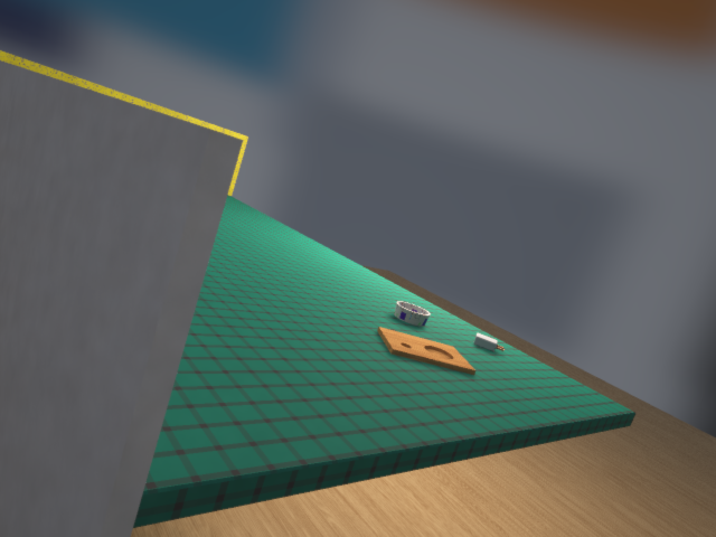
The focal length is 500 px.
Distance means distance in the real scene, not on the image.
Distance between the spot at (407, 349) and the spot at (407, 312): 21.7 centimetres
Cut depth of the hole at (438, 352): 0.6 centimetres
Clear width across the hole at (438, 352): 5.4 centimetres
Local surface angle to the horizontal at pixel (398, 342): 2°
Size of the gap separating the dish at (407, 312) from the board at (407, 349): 11.2 centimetres
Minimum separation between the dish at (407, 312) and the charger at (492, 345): 10.5 centimetres
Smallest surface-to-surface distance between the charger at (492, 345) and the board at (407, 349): 12.3 centimetres
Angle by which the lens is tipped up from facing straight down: 81°
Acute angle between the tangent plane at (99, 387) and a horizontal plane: 90°
